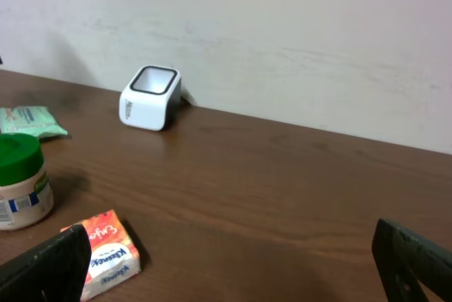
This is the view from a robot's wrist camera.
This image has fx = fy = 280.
<question>Is the jar at pixel (x=5, y=178) located on the left relative to the gripper in this image?</question>
<answer>Yes.</answer>
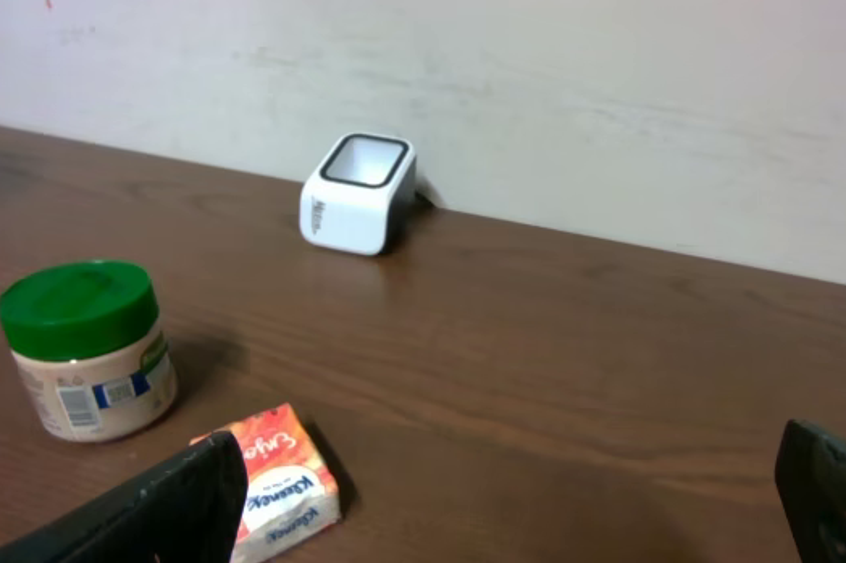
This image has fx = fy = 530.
<question>Is the small jar at pixel (x=79, y=312) located on the left relative to the gripper in this image?</question>
<answer>Yes.</answer>
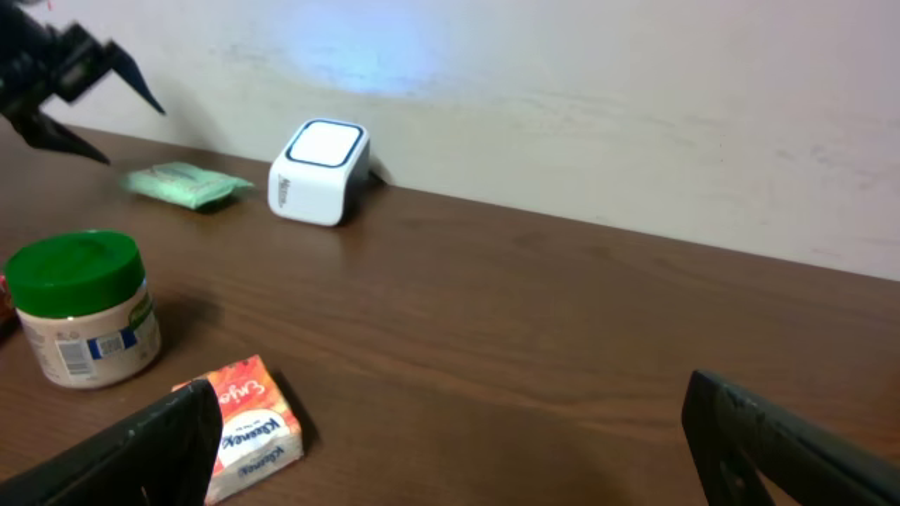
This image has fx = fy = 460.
<question>Is the jar at pixel (x=82, y=302) located on the left relative to the gripper in this image?</question>
<answer>Yes.</answer>
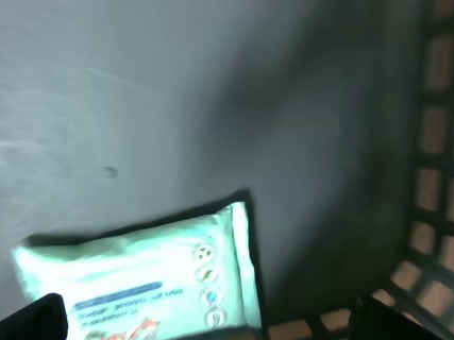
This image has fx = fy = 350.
<question>Is the mint-green packet at pixel (x=154, y=285) located on the left relative to the gripper in this image?</question>
<answer>Yes.</answer>
